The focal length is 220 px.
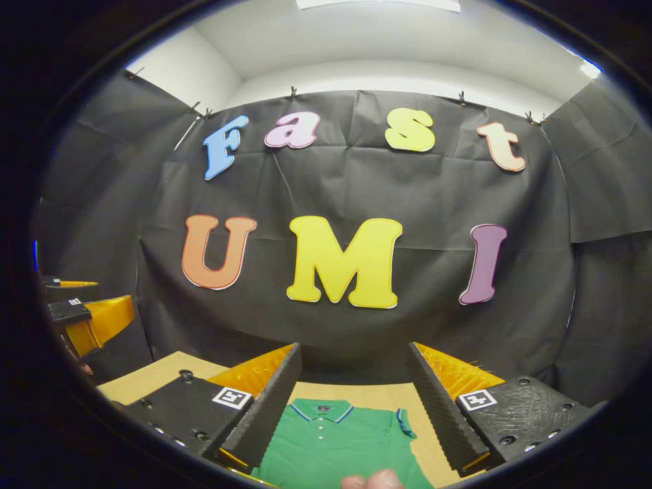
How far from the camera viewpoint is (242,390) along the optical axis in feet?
0.249

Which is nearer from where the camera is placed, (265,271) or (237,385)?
(237,385)

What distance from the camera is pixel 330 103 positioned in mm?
806

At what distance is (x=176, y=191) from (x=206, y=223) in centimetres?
33.3

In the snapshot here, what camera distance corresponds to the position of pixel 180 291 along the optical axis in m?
0.706

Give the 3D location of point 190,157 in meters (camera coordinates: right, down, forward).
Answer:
(-0.729, -0.512, 0.880)

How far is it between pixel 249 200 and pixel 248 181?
9.6 centimetres

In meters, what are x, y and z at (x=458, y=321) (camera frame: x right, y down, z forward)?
(0.444, 0.302, 0.597)

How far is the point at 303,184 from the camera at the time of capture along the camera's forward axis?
732 millimetres

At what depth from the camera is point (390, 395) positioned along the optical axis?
521 millimetres

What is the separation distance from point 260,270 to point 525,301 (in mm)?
985

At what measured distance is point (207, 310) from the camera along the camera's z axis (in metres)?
0.689

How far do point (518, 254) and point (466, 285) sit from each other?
262 mm

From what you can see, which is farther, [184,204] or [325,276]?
[184,204]

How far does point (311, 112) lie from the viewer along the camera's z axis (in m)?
0.817

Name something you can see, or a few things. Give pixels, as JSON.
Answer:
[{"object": "green polo shirt", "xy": [335, 445]}, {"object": "wooden table", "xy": [145, 377]}]

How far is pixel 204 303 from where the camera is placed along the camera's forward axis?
69.1 centimetres

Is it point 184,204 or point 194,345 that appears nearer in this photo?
point 194,345
